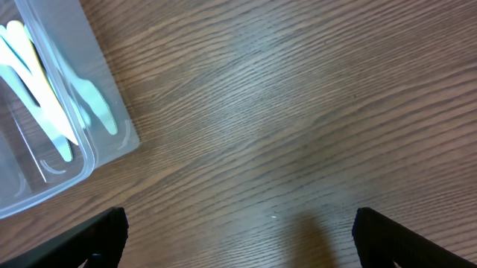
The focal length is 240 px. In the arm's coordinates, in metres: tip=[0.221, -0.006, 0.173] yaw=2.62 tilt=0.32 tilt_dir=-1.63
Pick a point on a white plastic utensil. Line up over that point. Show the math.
White plastic utensil: at (33, 78)
Where the gripper would land: (261, 141)
Offset right in the picture ≈ -0.288 m
Offset up in the picture ≈ 0.072 m
Picture right, in the arm's axes = (cos(yaw), sin(yaw)) = (cos(2.62), sin(2.62)) = (-0.867, 0.498)
Picture up, in the arm's axes = (-sin(yaw), cos(yaw)) = (-0.498, -0.867)
Move = offset right × picture right + offset up × picture up = -0.288 × (-0.867, 0.498) + 0.072 × (-0.498, -0.867) = (0.214, -0.206) m
Goal = tip + move = (0.221, -0.006) + (0.214, -0.206) = (0.435, -0.212) m
Distance to move = √(0.214² + (-0.206)²) = 0.297 m
Already lined up (within 0.02 m)? 0.297 ≥ 0.02, so no
